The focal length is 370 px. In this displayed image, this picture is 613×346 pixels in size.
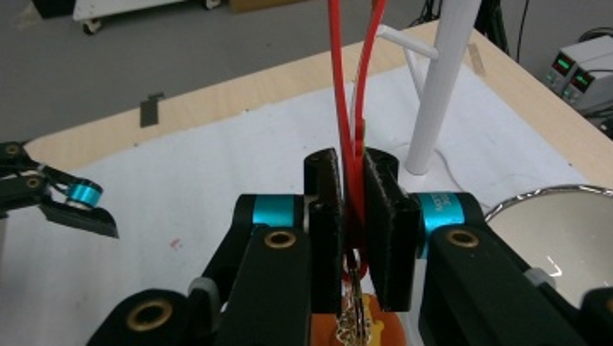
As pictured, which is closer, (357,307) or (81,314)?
(357,307)

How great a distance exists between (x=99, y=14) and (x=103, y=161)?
1.61 m

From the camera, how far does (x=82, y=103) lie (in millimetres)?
1414

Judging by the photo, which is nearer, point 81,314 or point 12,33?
point 81,314

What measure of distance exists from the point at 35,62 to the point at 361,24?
4.682ft

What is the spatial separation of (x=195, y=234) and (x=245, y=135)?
0.388 ft

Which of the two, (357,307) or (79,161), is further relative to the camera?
(79,161)

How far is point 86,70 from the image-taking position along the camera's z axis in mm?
1536

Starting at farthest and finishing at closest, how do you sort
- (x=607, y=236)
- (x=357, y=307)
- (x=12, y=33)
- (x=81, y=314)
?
(x=12, y=33)
(x=81, y=314)
(x=607, y=236)
(x=357, y=307)

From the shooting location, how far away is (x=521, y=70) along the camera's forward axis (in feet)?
1.42

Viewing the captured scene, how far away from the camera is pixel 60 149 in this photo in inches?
16.56

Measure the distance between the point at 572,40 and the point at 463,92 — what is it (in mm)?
1473

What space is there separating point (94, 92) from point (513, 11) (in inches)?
70.42

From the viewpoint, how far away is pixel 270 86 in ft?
1.51

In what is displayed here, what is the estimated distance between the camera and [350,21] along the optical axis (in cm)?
161.5

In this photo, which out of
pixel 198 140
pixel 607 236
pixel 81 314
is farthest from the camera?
pixel 198 140

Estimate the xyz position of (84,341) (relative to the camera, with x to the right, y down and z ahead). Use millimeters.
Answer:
(-165, 126, 277)

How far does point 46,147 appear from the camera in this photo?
424 millimetres

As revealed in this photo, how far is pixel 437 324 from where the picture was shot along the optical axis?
71mm

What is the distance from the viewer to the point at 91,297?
29.8 cm

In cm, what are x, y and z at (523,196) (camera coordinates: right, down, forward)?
(13.1, 1.4, 22.2)

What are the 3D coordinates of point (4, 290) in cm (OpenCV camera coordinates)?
(-24.9, 9.7, 30.7)

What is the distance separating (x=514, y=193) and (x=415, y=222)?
0.28 m
